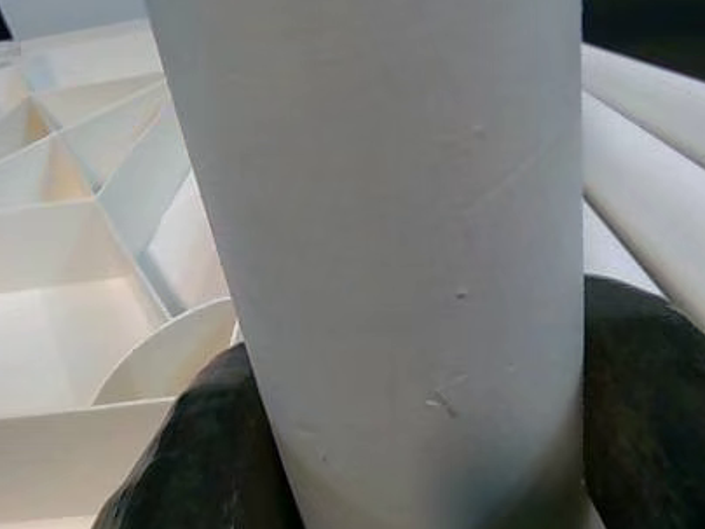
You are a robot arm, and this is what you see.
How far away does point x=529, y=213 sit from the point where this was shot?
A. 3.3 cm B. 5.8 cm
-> B
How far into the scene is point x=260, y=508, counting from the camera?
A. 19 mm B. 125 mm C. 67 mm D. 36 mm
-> C
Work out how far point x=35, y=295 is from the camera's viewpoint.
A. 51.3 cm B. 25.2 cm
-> B
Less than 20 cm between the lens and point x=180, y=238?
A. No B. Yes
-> A
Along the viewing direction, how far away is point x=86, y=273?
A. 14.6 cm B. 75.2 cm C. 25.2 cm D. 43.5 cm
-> C
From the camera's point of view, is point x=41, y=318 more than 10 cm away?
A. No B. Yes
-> B
